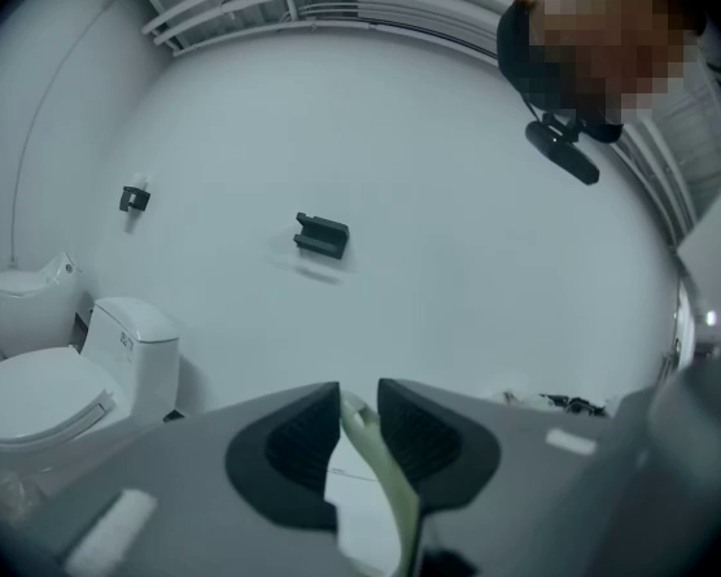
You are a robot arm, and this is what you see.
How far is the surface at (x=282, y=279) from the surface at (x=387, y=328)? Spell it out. forty-two centimetres
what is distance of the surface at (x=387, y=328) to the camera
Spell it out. sixty-seven centimetres
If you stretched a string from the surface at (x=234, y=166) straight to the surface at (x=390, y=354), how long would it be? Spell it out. one hundred two centimetres
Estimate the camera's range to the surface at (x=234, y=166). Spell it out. sixty-eight centimetres
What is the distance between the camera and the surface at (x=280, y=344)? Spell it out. sixty-seven centimetres
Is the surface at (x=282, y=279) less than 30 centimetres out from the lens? no
